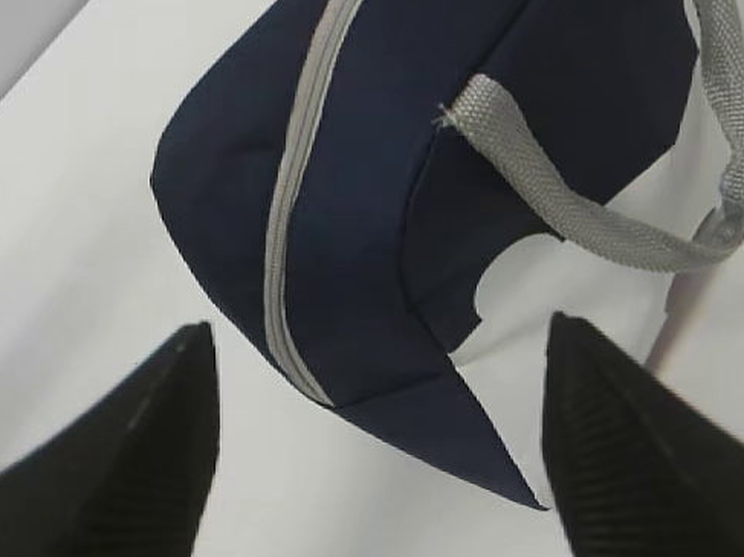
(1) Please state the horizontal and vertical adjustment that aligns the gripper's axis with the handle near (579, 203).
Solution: Right: 0.066 metres and down: 0.022 metres
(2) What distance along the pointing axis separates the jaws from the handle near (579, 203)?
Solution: 0.116 metres
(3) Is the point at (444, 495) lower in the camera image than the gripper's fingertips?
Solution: Yes
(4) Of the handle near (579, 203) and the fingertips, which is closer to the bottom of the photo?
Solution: The fingertips
